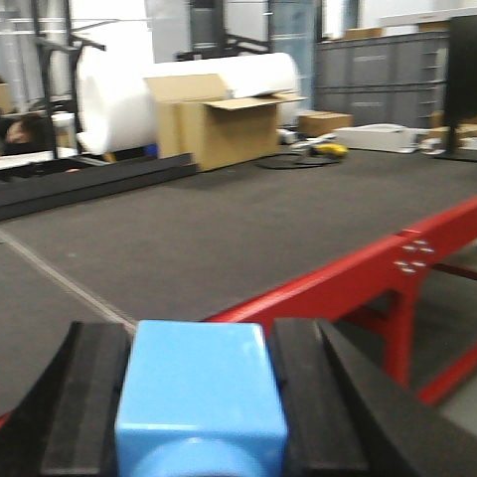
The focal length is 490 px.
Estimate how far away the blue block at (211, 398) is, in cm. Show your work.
Real size: about 2.9 cm
Edge pixels: (120, 398), (280, 398)
Size in the image = 280 - 120 = 160 px
Depth = focal length * real size / size in the image = 490 * 2.9 / 160 = 8.9 cm
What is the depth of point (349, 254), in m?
1.003
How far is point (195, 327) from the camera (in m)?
0.112
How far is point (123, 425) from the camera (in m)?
0.083
